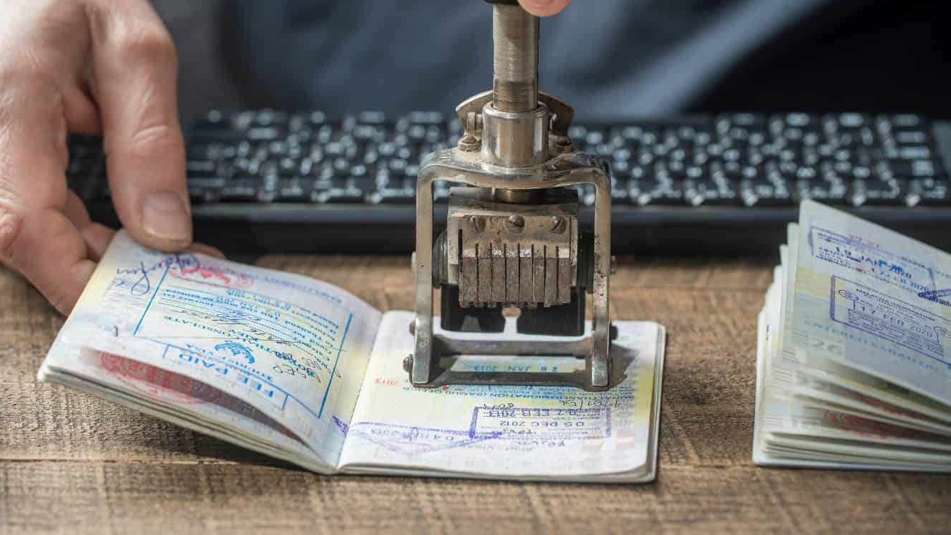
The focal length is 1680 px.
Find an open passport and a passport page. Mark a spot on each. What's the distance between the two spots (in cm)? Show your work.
Open passport: at (338, 377), depth ≈ 47.9 cm
Passport page: at (219, 347), depth ≈ 46.6 cm
Difference across the image ≈ 3.4 cm
Depth difference = 47.9 - 46.6 = 1.3 cm
Distance = √(difference across the image² + depth difference²) = √(3.4² + 1.3²) = 3.6 cm
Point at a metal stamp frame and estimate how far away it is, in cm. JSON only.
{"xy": [594, 287], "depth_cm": 47.7}
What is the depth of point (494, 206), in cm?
46.6
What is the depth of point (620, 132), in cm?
59.2
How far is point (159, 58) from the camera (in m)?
0.548
